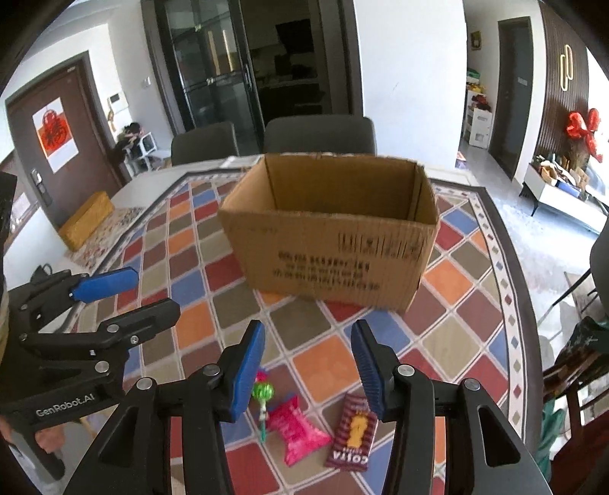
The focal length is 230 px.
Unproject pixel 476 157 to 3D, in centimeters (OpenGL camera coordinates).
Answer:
(216.8, 134.9, -220.7)

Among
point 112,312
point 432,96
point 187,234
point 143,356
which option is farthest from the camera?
point 432,96

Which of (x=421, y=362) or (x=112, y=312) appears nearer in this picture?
(x=421, y=362)

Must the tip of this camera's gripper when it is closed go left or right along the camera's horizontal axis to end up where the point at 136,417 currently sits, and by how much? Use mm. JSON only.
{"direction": "left", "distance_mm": 59}

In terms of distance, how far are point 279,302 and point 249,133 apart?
5.408 ft

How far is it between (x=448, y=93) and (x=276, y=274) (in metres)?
1.350

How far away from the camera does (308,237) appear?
0.746ft

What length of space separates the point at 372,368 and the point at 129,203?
3.183 ft

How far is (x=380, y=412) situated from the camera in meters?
0.066

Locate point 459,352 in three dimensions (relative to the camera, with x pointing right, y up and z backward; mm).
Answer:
(196, -116, -240)

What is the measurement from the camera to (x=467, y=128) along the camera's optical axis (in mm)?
2449

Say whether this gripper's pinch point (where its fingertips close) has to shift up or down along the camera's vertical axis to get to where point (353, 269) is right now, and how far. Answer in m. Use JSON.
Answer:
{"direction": "up", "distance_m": 0.029}

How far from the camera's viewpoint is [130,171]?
1686 millimetres

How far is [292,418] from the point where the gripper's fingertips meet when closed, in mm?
143

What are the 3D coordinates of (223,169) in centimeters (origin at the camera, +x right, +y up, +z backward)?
(-27.4, 30.2, -68.8)

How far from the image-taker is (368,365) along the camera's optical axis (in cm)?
8.7

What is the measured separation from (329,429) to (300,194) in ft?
1.077

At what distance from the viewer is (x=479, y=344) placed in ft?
0.784

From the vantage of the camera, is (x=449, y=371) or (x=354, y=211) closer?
(x=449, y=371)

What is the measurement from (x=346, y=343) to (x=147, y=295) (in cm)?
36.8

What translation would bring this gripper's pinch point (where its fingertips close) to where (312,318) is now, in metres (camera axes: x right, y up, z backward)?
(0.005, -0.038, -0.178)

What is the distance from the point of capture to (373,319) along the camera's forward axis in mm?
294

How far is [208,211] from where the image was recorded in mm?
524

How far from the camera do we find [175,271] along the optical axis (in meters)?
0.400

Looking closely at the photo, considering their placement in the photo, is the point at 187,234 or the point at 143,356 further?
the point at 187,234

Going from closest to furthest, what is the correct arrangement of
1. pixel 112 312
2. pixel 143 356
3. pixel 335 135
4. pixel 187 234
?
pixel 143 356, pixel 112 312, pixel 187 234, pixel 335 135

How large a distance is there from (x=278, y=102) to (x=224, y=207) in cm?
343.4
